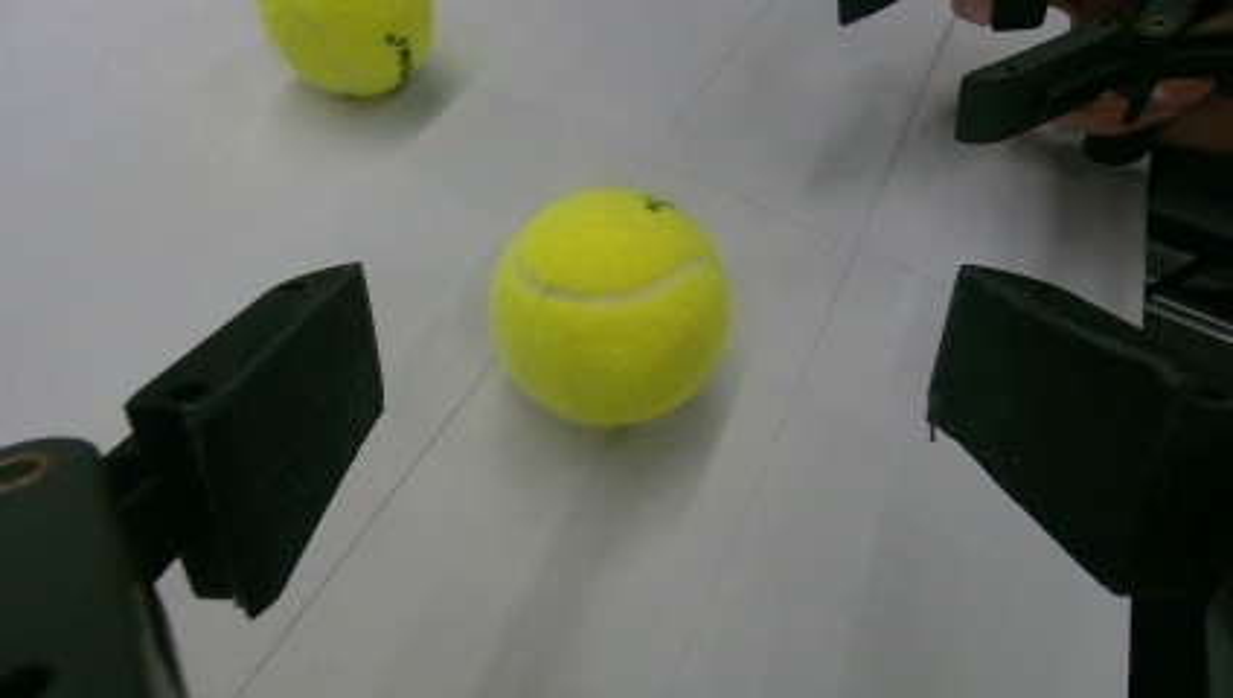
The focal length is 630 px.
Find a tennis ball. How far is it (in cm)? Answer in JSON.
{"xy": [609, 289], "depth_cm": 15.1}
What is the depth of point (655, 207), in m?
0.164
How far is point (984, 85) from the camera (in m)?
0.175
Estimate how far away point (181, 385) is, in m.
0.064
